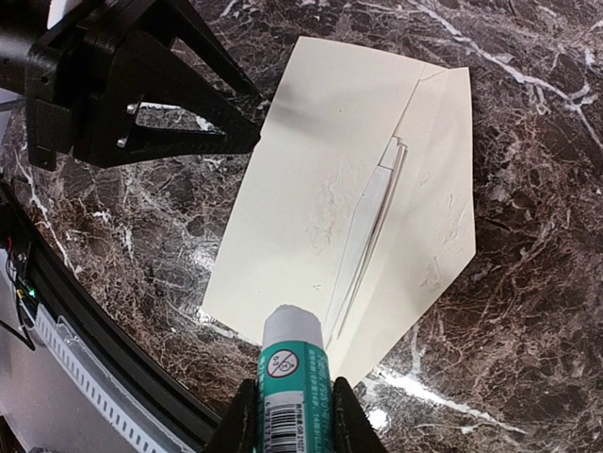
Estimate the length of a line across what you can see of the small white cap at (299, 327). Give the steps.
True span ≈ 1.8 cm
Endpoints: (264, 327), (320, 327)
Span in pixels = 320 - 264 = 56 px
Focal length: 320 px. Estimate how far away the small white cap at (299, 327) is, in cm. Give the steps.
Distance from the camera = focal length × true span / span in pixels = 320 × 1.8 / 56 = 10.3 cm
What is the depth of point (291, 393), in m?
0.08
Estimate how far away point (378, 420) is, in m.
0.19
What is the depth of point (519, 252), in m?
0.16
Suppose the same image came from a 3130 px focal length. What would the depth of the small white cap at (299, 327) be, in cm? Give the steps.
Distance from the camera = focal length × true span / span in pixels = 3130 × 1.8 / 56 = 100.6 cm
